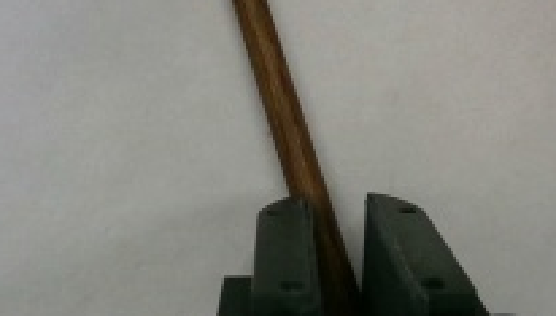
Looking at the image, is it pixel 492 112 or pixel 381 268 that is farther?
pixel 492 112

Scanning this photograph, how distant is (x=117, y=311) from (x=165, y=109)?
3.9 centimetres

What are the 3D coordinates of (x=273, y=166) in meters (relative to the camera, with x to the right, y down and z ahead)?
(-0.001, 0.002, 0.113)

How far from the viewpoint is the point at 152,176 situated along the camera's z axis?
0.365ft

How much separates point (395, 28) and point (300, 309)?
6.9 centimetres

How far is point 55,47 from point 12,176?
2.6cm

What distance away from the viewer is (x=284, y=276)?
0.240 ft

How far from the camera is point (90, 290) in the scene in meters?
0.108

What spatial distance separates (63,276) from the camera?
108mm

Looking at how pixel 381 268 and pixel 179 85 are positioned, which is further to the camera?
pixel 179 85

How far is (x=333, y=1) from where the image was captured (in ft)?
0.388

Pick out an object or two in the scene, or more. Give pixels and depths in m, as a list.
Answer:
- single wooden chopstick [268, 101]: 0.114 m

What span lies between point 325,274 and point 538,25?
6.8cm

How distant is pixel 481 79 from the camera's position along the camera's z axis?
11.7cm

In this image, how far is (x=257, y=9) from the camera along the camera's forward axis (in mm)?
116

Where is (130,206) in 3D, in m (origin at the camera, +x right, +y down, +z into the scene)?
(-0.028, 0.009, 0.110)

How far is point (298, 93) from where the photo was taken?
0.378 feet
